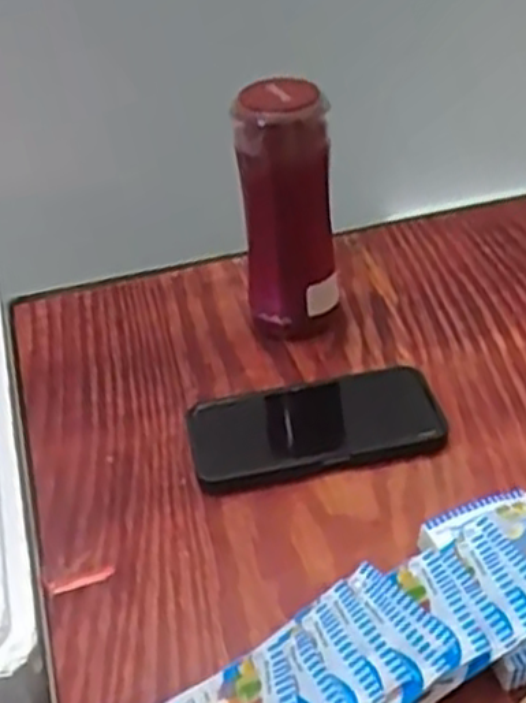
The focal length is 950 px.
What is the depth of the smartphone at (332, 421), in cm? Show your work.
Edges: (190, 451), (437, 403)
Physical span across the line of sight ~ 17.3 cm
Span in the image = sqrt((437 - 190)**2 + (451 - 403)**2) = 252 px
Depth = focal length * physical span / span in the image = 950 * 17.3 / 252 = 65.2 cm
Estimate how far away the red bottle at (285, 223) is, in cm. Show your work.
Edges: (276, 77), (292, 335)
Physical span across the line of sight ~ 19.2 cm
Span in the image = sqrt((292 - 276)**2 + (335 - 77)**2) = 258 px
Depth = focal length * physical span / span in the image = 950 * 19.2 / 258 = 70.7 cm
